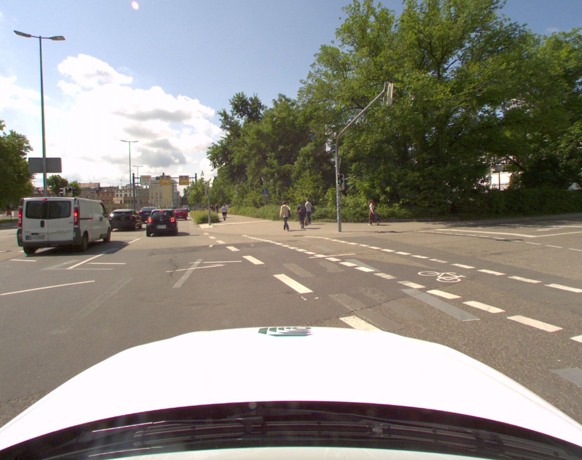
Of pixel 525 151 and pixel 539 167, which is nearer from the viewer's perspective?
pixel 525 151

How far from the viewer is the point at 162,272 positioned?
747cm

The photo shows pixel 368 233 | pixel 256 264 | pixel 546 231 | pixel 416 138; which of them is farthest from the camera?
pixel 416 138

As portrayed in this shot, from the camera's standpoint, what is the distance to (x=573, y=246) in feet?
33.8

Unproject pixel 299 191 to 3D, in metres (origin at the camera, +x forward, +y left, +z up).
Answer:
(26.55, -0.64, 3.20)

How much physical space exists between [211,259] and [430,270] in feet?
18.5

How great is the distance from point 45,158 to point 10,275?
1573 cm

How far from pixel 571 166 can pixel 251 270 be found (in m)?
30.4

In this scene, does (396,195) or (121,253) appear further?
(396,195)

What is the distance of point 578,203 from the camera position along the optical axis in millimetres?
27372

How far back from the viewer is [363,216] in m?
23.1

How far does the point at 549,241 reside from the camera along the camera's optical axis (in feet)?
37.2

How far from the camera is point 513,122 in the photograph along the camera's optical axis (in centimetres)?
2224

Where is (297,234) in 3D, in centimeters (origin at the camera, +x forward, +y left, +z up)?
(1766, -33, -20)

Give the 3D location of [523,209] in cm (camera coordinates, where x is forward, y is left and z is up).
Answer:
(2456, -1716, 158)

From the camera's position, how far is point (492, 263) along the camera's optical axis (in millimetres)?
7859

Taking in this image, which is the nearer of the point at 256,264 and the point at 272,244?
the point at 256,264

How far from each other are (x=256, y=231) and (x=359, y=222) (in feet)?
24.6

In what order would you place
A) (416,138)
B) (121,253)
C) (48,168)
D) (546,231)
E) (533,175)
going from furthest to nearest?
(533,175) → (416,138) → (48,168) → (546,231) → (121,253)

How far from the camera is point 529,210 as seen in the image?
82.1 ft

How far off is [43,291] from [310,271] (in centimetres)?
516

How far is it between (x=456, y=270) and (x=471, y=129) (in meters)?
21.7

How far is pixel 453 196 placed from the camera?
893 inches
